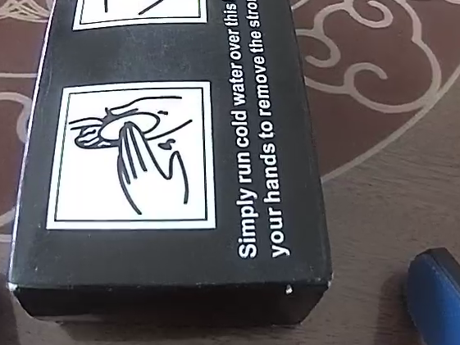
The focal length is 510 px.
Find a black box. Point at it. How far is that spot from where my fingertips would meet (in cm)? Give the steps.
Where the fingertips would meet: at (195, 244), depth ≈ 12.9 cm
Black box: at (171, 195), depth ≈ 8.7 cm
Forward = object depth - fingertip depth = 8.7 - 12.9 = -4.2 cm
Right of the fingertips ≈ -0.5 cm
Down from the fingertips ≈ -2.1 cm
Straight-line distance = √(forward² + right² + down²) = √((-4.2)² + (-0.5)² + (-2.1)²) = 4.7 cm
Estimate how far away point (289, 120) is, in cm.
9.6
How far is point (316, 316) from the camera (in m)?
0.11
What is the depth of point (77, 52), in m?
0.10
